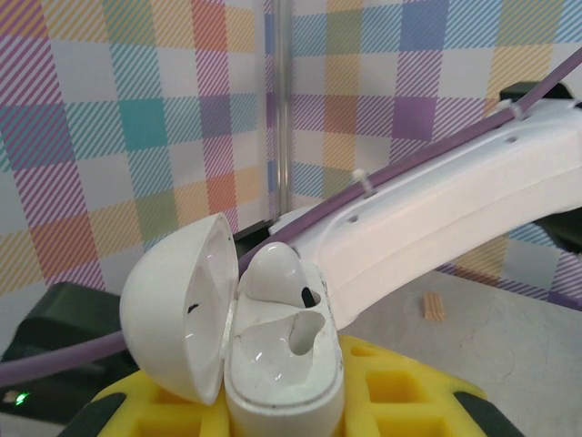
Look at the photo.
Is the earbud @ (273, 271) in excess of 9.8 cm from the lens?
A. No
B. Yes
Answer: A
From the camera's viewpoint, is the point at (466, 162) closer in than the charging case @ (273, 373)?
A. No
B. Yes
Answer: A
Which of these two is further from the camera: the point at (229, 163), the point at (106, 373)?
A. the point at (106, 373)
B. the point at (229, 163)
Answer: B
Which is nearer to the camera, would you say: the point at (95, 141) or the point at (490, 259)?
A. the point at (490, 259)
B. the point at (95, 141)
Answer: B
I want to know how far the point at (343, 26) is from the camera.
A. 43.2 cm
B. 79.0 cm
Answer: B
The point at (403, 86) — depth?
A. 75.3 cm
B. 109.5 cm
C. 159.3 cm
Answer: A
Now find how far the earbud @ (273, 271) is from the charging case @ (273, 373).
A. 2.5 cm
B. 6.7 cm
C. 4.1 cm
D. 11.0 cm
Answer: A
